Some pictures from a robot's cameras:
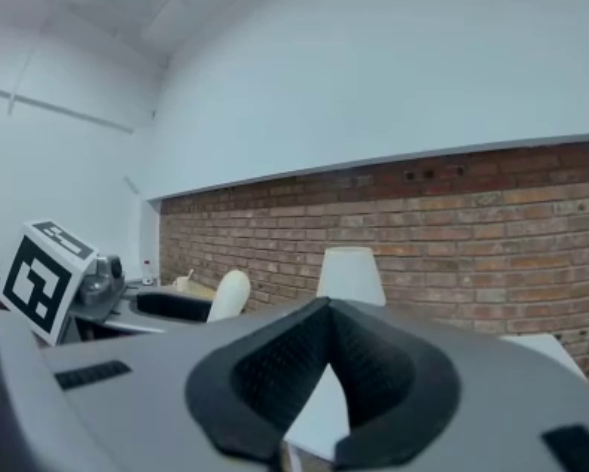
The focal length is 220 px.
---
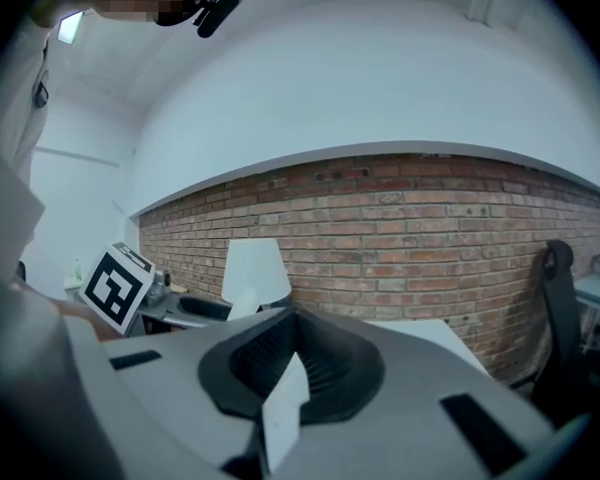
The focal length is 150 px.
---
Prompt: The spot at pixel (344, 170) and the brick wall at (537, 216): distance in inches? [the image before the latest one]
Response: 30.6 inches

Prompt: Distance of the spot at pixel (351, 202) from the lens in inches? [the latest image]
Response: 22.9 inches

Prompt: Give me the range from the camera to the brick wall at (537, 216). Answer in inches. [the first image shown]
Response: 19.1 inches

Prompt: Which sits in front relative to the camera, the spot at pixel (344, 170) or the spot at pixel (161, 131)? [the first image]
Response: the spot at pixel (344, 170)

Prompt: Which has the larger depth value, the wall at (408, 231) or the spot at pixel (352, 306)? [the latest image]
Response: the spot at pixel (352, 306)

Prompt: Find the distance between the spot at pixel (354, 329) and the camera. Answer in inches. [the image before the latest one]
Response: 3.7 inches

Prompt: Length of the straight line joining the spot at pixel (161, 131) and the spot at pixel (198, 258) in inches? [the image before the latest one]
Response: 48.7 inches

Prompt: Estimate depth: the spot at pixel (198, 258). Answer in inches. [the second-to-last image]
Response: 65.0 inches

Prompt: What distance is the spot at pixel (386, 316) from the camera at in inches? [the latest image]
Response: 21.1 inches

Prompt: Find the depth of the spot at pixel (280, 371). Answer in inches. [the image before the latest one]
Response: 3.5 inches

